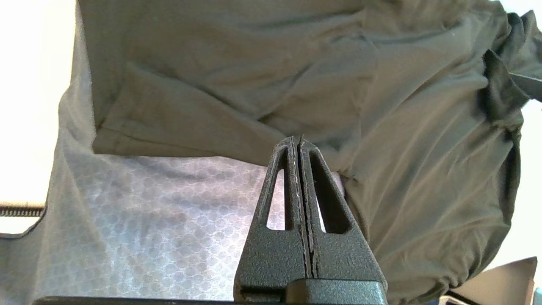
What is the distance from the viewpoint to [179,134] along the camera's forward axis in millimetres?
166

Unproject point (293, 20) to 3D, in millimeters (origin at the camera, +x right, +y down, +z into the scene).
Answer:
(16, -97, 199)

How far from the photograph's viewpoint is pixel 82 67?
186 millimetres

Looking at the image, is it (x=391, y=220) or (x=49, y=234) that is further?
(x=391, y=220)

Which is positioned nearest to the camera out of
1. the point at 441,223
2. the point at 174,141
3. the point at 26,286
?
the point at 174,141

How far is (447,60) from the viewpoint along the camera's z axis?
304mm

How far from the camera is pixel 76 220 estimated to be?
18.6 centimetres

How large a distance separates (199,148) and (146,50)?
0.068m

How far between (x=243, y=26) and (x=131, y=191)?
5.11 inches

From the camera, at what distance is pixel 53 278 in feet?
0.598

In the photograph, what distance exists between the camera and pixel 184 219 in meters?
0.180

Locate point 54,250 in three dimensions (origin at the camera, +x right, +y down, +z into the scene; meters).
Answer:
(-0.152, 0.067, 0.190)

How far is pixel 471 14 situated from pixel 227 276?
1.323 feet

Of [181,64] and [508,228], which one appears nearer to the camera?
[181,64]

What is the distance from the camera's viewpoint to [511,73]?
1.323 feet

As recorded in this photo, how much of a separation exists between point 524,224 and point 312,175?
2.468ft

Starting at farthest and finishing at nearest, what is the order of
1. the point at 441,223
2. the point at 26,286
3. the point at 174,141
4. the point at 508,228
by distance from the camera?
the point at 508,228 → the point at 441,223 → the point at 26,286 → the point at 174,141

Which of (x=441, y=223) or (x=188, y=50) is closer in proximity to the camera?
(x=188, y=50)

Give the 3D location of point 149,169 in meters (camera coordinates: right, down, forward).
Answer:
(-0.080, 0.010, 0.178)

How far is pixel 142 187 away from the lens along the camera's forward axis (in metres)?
0.176

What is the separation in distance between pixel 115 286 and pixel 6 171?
57.3 cm

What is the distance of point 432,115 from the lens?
329 millimetres

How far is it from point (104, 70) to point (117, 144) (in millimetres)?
46
